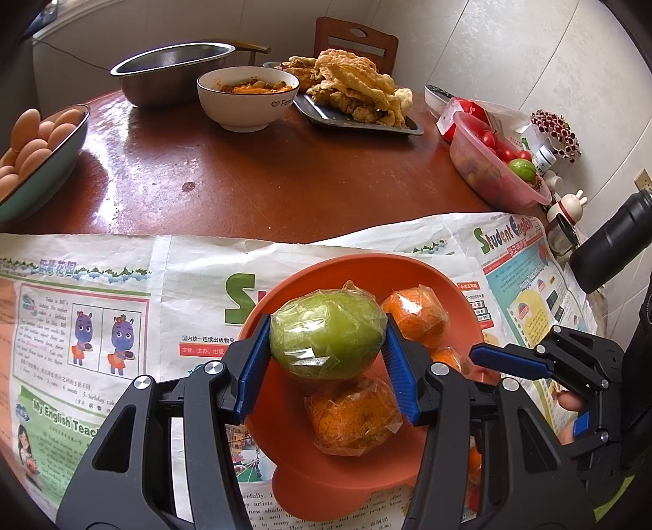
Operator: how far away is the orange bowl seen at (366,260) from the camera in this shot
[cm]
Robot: 15.6
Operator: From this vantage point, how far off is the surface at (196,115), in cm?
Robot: 24.8
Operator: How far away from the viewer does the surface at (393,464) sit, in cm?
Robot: 10.0
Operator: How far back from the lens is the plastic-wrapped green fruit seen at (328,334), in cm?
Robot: 9.3
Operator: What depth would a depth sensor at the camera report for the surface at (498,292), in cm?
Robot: 21.6
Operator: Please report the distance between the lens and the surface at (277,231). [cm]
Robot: 18.4
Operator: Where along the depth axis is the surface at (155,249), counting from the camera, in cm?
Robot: 13.6
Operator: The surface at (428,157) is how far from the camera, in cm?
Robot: 32.8
